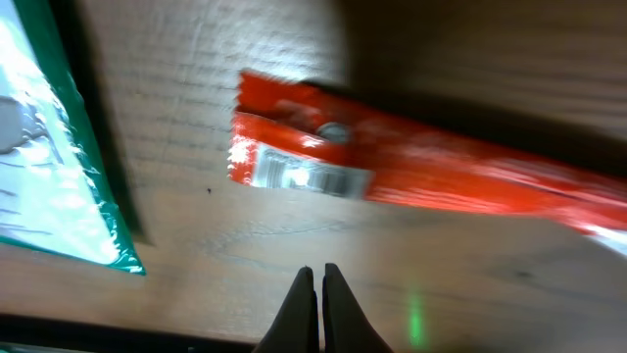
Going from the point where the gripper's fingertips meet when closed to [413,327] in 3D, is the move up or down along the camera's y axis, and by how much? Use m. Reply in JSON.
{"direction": "down", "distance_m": 0.061}

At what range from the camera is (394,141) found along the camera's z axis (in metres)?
0.085

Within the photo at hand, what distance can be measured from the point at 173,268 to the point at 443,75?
6.16 inches

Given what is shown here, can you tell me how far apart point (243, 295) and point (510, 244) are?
14.0cm

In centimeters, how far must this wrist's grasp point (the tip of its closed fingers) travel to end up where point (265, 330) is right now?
15.7

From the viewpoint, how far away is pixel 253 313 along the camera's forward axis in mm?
204

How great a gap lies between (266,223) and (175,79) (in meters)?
0.065

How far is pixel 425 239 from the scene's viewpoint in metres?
0.128

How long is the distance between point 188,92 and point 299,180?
0.039 meters

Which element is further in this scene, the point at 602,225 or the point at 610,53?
the point at 602,225

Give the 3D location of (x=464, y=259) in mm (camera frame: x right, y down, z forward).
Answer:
(66, 36, 136)

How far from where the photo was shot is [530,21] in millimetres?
67

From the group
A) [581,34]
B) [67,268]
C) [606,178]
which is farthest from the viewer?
[67,268]

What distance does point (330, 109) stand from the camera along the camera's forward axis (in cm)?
8.3

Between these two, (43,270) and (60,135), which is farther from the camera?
(43,270)

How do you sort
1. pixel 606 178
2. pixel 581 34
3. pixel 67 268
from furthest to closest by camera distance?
pixel 67 268, pixel 606 178, pixel 581 34

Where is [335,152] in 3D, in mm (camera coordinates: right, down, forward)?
(7, -6, 85)

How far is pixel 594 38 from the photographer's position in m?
0.068

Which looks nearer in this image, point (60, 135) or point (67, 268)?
point (60, 135)

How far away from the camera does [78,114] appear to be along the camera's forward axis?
8.3 centimetres

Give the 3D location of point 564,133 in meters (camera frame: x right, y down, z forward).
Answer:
(0.070, -0.011, 0.086)

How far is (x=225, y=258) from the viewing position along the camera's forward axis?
0.154 metres

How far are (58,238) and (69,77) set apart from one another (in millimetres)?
72

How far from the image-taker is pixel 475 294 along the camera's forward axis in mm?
158

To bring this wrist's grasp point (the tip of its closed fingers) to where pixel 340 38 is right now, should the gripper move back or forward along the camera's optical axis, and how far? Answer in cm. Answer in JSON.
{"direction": "back", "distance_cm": 2.2}

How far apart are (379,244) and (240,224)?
5.9 centimetres

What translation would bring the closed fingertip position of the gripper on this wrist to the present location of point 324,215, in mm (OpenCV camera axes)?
(6, -20, 27)
